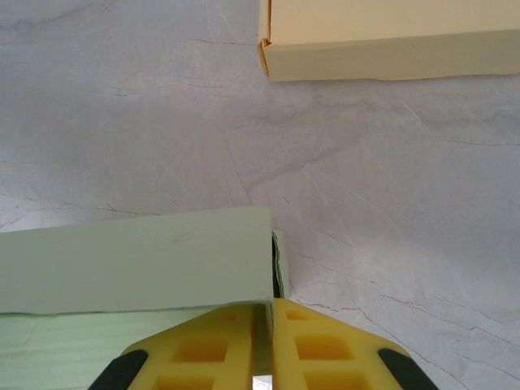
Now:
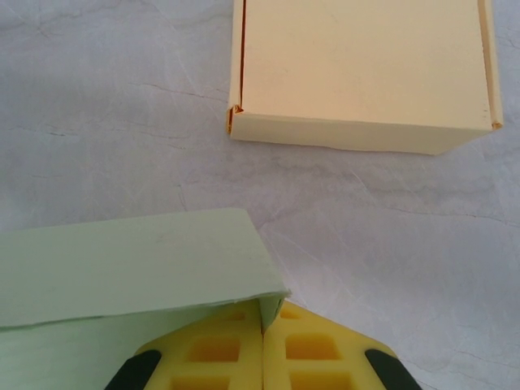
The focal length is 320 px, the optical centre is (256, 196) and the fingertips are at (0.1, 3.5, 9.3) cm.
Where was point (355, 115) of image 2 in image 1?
[393, 32]
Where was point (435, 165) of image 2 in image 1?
[512, 87]
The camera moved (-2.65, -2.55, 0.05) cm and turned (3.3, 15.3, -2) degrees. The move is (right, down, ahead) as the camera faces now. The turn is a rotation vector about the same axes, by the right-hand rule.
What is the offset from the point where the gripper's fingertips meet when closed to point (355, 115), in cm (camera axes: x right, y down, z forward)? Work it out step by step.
In image 1: (393, 32)
Lens distortion: small
With the camera's turn undone = (393, 32) rotated by (-3.3, -15.3, 2) degrees = (303, 68)
Shift in x = 303 - 355 = -52 px
Pixels from centre = 303 - 256 = 47 px
Depth = (focal length * move right - pixels from centre * move ahead) / shift = (320 * (-2.65) - 47 * 0.05) / (-52) = (-848 - 2.35) / (-52) = -850.35 / (-52) = 16.4 cm
Right of the camera = (x - centre x) * depth / focal length = (355 - 256) * 16.4 / 320 = 5.1 cm
Down from the camera = (y - centre y) * depth / focal length = (115 - 196) * 16.4 / 320 = -4.2 cm
From the fingertips = (right, down, depth) - fingertips = (5.1, -4.2, 16.4) - (0.1, 3.5, 9.3) = (5.0, -7.7, 7.1) cm
Between the fingers? no
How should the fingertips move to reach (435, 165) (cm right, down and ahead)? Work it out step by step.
In image 1: (512, 87)
Lens distortion: small
With the camera's turn undone = (512, 87) rotated by (-3.3, -15.3, 2) degrees = (394, 128)
Shift in x = 394 - 435 = -41 px
Pixels from centre = 394 - 256 = 138 px
Depth = (focal length * move right - pixels from centre * move ahead) / shift = (320 * (-2.65) - 138 * 0.05) / (-41) = (-848 - 6.9) / (-41) = -854.9 / (-41) = 20.9 cm
Right of the camera = (x - centre x) * depth / focal length = (435 - 256) * 20.9 / 320 = 11.7 cm
Down from the camera = (y - centre y) * depth / focal length = (165 - 196) * 20.9 / 320 = -2.0 cm
From the fingertips = (right, down, depth) - fingertips = (11.7, -2.0, 20.9) - (0.1, 3.5, 9.3) = (11.6, -5.5, 11.6) cm
Between the fingers? no
